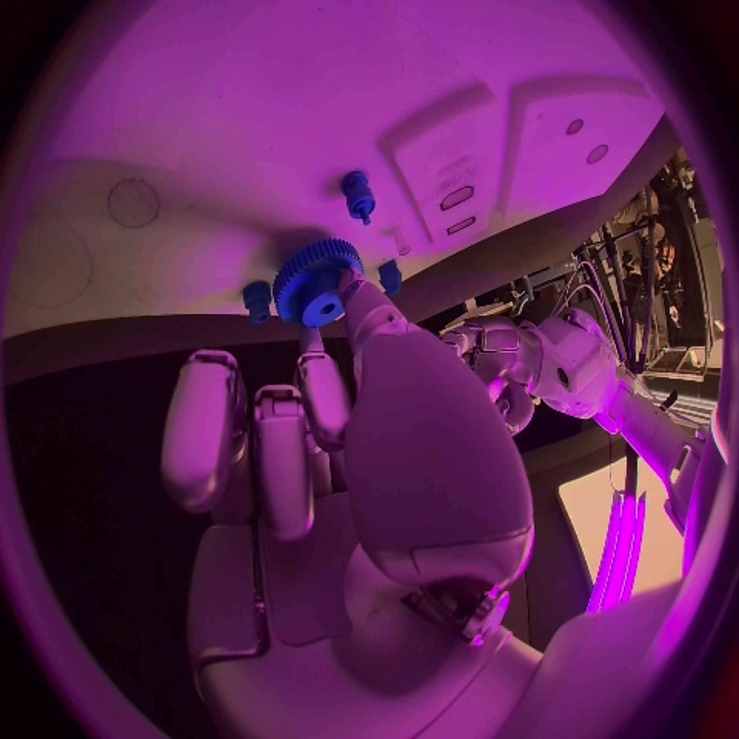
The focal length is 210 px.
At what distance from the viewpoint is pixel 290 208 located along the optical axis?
88mm

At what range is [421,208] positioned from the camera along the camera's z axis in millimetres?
110

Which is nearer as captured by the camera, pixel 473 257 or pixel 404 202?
pixel 404 202

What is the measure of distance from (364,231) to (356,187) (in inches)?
1.84

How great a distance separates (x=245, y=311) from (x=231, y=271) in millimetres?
61

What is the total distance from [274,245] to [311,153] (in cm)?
5.5

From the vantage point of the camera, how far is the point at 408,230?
0.14m

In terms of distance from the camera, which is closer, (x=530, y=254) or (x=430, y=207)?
(x=430, y=207)

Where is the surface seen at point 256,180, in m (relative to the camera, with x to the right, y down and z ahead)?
(-0.046, -0.063, 0.066)

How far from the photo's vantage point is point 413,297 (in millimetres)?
340

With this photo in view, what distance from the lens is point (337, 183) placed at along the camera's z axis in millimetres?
85

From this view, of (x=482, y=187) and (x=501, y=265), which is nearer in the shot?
(x=482, y=187)

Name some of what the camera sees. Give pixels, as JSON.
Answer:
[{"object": "gear", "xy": [319, 280]}]

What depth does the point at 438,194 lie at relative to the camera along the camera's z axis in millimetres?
100

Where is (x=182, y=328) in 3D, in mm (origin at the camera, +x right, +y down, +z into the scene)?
(-163, -30, 141)

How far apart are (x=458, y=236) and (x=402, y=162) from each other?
0.333ft

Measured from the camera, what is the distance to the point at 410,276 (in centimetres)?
23.7

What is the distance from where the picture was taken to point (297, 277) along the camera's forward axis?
11.1 cm
